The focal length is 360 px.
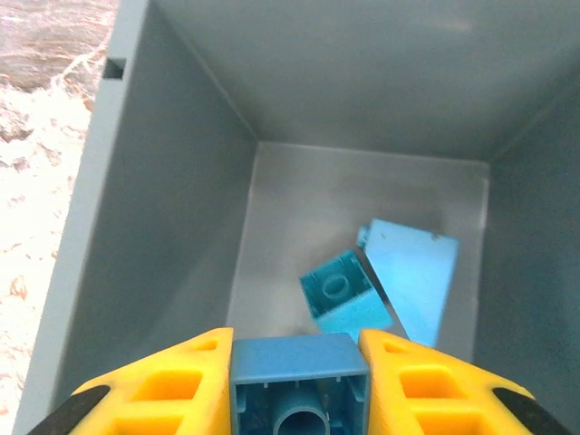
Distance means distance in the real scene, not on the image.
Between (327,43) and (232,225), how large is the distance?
0.342ft

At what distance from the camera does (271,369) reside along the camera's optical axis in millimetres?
78

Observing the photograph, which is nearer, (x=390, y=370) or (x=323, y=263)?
(x=390, y=370)

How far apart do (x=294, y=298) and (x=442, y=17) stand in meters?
0.145

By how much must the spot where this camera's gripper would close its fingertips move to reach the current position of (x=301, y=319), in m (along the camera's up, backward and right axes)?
(-0.019, -0.098, 0.002)

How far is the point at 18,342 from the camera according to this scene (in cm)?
22.5

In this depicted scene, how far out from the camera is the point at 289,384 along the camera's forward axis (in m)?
0.081

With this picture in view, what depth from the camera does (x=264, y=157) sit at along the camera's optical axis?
20.7cm

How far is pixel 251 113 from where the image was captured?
0.562 ft

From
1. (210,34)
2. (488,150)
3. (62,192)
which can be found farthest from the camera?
(62,192)

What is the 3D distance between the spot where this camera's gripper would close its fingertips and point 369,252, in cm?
7.7

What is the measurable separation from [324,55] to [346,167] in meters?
0.088

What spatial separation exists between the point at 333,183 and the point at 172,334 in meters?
0.113

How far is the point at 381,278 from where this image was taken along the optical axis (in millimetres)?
156

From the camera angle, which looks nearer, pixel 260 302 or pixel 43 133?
pixel 260 302

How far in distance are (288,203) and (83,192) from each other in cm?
11.8

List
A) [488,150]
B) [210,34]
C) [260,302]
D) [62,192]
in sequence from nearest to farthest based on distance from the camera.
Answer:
[210,34] < [488,150] < [260,302] < [62,192]

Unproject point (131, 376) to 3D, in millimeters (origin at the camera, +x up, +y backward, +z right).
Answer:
(-31, -68, -32)

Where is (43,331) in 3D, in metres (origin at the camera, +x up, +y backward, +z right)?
(-0.030, -0.092, -0.065)

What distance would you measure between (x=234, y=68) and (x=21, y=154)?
8.19 inches

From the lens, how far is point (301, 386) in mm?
81

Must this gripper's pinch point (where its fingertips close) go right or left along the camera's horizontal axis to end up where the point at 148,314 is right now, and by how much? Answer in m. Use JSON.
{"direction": "left", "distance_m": 0.052}

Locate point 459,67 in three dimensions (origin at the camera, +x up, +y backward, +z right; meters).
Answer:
(0.049, -0.114, 0.053)

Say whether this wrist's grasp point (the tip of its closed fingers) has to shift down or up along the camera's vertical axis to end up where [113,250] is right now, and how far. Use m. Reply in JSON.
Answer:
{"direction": "up", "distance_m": 0.026}

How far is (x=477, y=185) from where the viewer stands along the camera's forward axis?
18.7 centimetres

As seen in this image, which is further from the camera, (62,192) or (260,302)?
(62,192)

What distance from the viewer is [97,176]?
9.8cm
